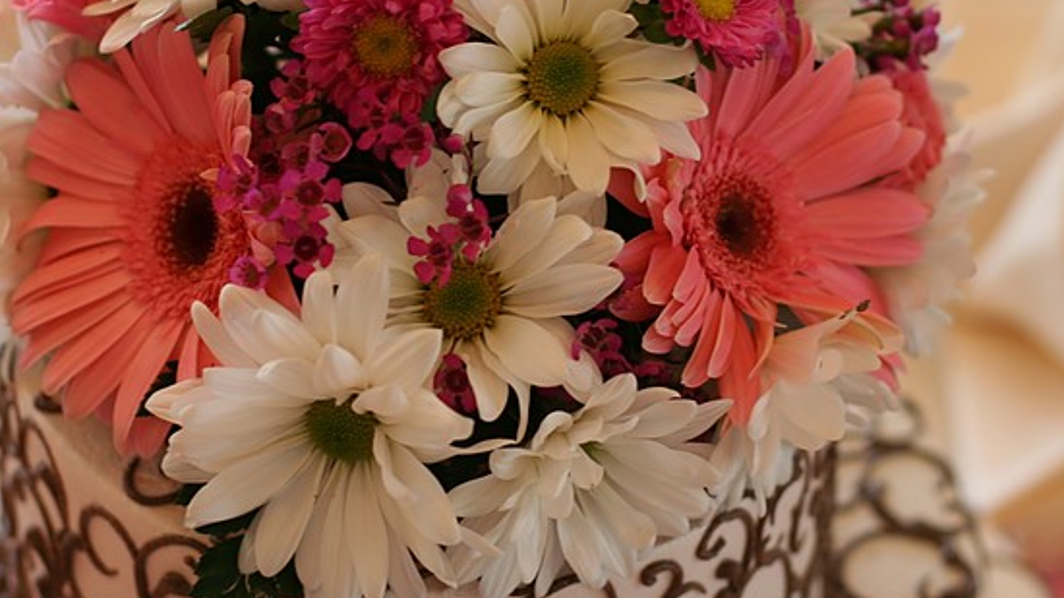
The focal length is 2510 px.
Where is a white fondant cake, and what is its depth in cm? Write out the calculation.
Pixel: (151, 558)
Opposite edges: (6, 523), (825, 581)
Apparent span = √((825 − 6)² + (581 − 523)²) = 821 px
True span ≈ 16.5 cm
Depth = focal length × true span / apparent span = 2510 × 16.5 / 821 = 50.4 cm
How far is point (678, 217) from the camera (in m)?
0.458
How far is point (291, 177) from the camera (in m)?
0.441
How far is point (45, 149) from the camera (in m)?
0.481
